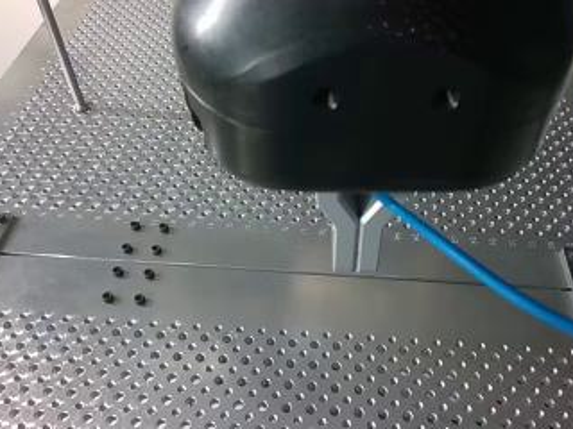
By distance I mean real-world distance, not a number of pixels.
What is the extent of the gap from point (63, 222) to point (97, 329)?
14.4 cm

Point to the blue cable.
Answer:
(504, 286)

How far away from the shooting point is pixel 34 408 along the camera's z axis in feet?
1.491

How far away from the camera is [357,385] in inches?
18.09

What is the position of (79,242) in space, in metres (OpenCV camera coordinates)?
(-0.212, 0.029, 0.573)

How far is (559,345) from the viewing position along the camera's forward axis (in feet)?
1.571

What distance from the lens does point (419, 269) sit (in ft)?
1.773

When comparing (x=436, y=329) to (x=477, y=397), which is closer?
(x=477, y=397)

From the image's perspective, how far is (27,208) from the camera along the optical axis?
60.6 cm

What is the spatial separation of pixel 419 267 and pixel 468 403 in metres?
0.143

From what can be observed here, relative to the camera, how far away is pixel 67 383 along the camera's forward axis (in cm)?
47.1

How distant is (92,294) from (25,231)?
0.118m

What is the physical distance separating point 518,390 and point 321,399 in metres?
0.168

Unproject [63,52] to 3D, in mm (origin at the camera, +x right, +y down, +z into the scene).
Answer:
(-260, -190, 662)

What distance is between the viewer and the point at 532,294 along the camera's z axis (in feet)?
1.700

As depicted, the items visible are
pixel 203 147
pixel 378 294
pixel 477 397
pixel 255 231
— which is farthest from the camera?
pixel 203 147

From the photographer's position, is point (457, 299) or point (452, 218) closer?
point (457, 299)

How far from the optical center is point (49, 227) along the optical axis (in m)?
0.587
